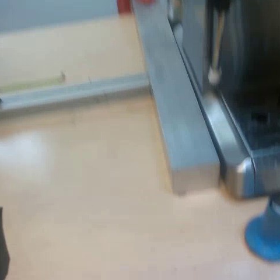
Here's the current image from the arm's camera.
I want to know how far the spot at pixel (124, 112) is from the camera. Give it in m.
0.514 m

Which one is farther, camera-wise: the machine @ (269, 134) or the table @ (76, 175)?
the table

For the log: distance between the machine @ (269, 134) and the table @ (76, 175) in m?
0.230 m

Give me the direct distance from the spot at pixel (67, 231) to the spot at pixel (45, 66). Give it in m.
0.337 m

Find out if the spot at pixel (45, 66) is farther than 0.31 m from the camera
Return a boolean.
true

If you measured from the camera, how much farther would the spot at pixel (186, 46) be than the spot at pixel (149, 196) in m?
0.091 m

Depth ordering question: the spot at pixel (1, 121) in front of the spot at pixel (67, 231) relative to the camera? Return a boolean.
false

